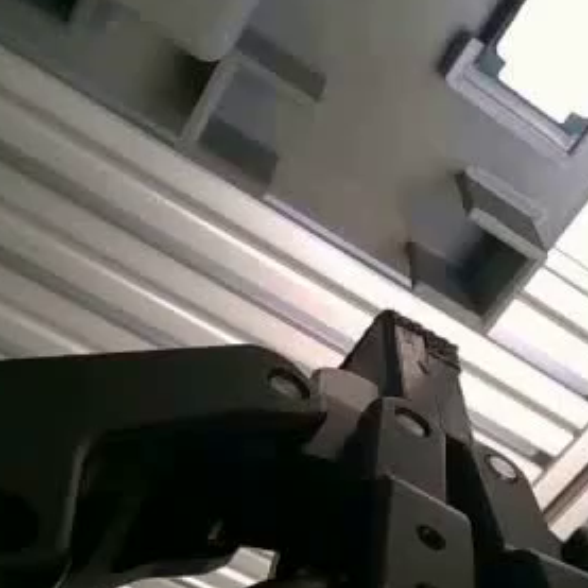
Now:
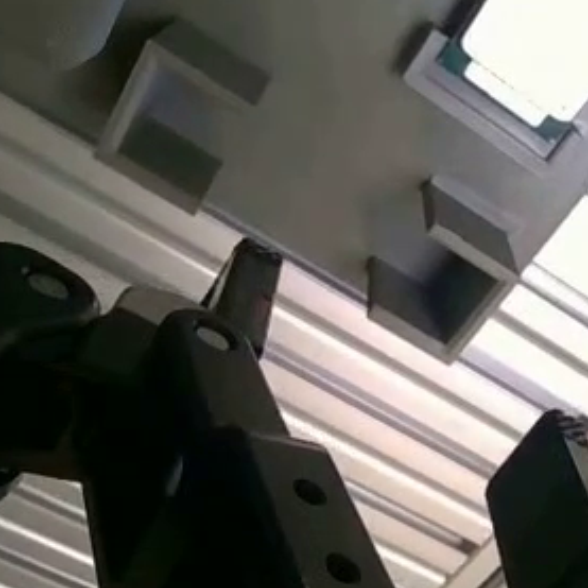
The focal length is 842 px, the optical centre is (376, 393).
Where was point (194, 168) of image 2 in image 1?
[259, 163]
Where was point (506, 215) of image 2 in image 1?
[532, 203]
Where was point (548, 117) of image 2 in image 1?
[572, 115]
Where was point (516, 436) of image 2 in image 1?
[536, 408]
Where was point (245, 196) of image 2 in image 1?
[300, 186]
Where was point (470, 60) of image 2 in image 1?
[503, 64]
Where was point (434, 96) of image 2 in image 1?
[471, 96]
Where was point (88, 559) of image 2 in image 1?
hidden
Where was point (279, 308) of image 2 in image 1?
[323, 290]
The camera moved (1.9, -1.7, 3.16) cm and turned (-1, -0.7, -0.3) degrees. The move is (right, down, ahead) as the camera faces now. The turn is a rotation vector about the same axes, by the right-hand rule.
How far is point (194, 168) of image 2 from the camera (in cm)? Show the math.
In image 1: (259, 163)
Lens distortion: small
Corrected for the turn = (259, 163) rotated by (1, 0.7, 0.3) degrees = (270, 147)
Shift in x = 270 - 194 = 76 px
Pixels from centre = 270 - 376 = -106 px
Depth = (focal length * move right - pixels from centre * move ahead) / shift = (842 * 1.9 - (-106) * 3.16) / 76 = (1599.8 - (-334.96)) / 76 = 1934.76 / 76 = 25.5 cm
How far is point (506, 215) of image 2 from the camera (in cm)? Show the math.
In image 1: (532, 203)
Lens distortion: small
Corrected for the turn = (532, 203) rotated by (1, 0.7, 0.3) degrees = (544, 188)
Shift in x = 544 - 506 = 38 px
Pixels from centre = 544 - 376 = 168 px
Depth = (focal length * move right - pixels from centre * move ahead) / shift = (842 * 1.9 - 168 * 3.16) / 38 = (1599.8 - 530.88) / 38 = 1068.92 / 38 = 28.1 cm
